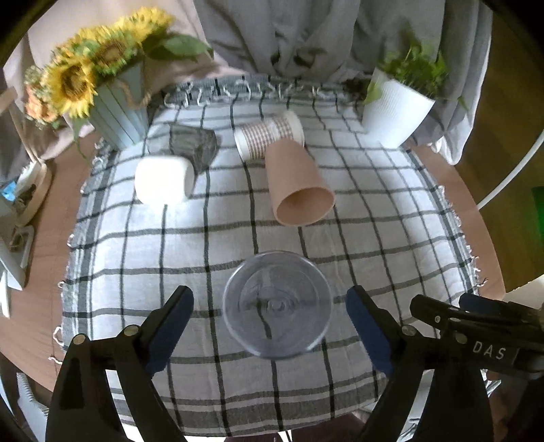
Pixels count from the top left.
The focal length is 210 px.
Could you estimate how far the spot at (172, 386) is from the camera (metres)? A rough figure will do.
0.17
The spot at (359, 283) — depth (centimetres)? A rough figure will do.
24
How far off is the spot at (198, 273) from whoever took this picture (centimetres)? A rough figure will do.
23
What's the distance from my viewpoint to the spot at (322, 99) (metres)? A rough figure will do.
0.42
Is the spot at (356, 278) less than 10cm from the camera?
No.
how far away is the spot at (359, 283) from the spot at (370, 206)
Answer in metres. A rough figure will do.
0.13
